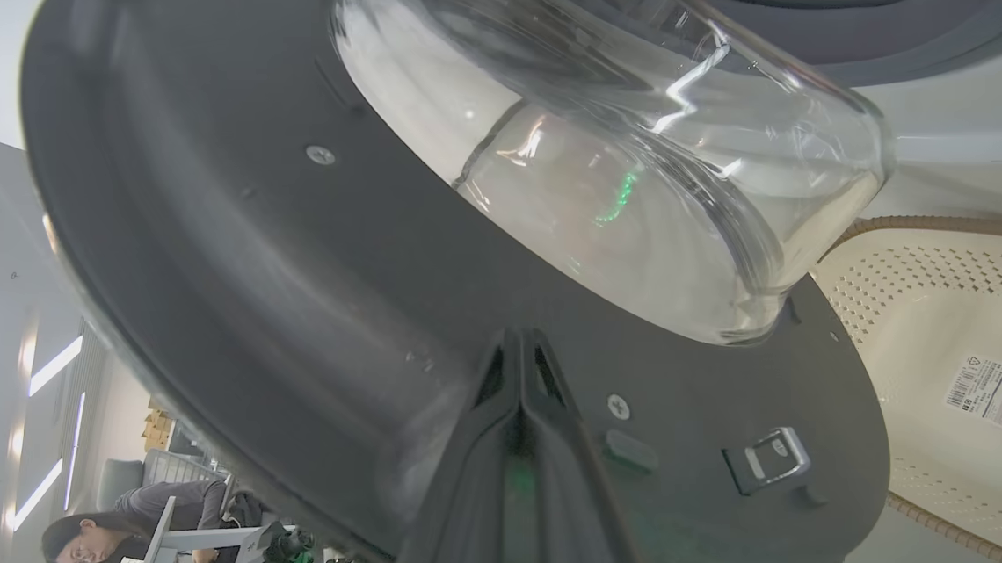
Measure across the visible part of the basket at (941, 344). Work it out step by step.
True size ≈ 26.2 cm
Edge pixels: (941, 219), (941, 534)
Size in the image = 534 − 219 = 315 px
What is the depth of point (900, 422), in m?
0.457
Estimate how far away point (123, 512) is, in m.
1.336
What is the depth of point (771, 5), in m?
0.331
